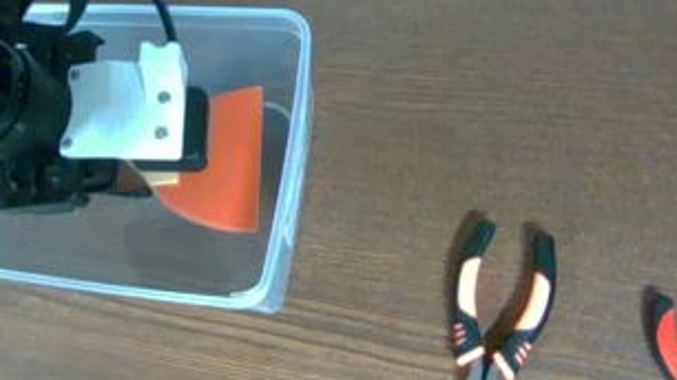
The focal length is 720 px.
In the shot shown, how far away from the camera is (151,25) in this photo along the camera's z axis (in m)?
0.47

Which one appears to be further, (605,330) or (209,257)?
(209,257)

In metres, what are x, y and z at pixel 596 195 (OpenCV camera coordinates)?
(0.161, 0.003, 0.488)

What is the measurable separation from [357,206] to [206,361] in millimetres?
147

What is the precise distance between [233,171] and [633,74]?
0.901 ft

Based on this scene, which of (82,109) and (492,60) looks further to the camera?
(492,60)

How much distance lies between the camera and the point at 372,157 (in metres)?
0.51

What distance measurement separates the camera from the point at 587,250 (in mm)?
477

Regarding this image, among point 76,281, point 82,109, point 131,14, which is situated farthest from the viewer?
point 76,281

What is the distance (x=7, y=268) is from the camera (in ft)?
1.69

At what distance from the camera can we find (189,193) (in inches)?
18.12

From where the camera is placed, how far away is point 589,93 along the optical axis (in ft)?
1.67

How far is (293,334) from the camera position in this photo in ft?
1.57

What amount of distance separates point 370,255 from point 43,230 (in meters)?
0.25

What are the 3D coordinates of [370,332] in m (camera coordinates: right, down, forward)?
(0.019, 0.092, 0.473)

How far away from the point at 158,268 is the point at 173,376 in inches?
3.03

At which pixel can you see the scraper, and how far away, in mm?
(228, 184), 458 mm

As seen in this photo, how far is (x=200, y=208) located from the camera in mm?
458
